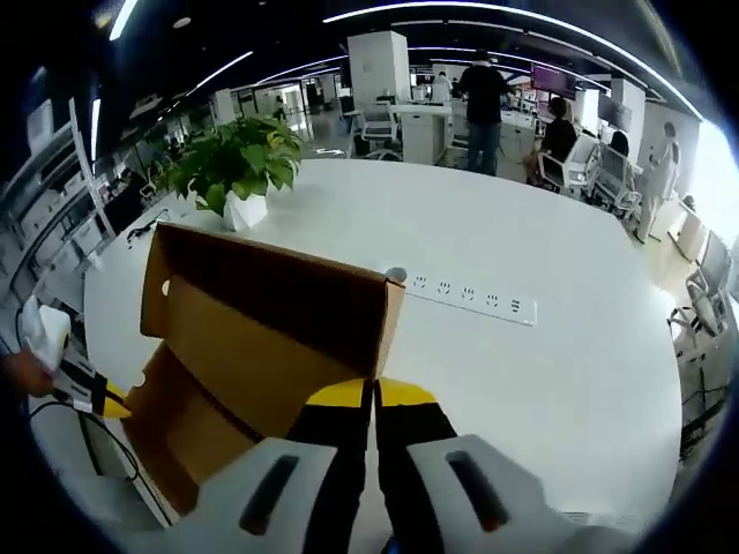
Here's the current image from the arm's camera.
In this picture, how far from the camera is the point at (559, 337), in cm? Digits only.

28.5

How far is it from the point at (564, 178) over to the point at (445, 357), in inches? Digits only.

89.3

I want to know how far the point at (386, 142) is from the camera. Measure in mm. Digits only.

2923

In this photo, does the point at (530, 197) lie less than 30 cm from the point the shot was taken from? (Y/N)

N

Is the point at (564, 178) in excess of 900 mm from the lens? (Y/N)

Y

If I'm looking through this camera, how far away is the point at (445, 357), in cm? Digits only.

29.9

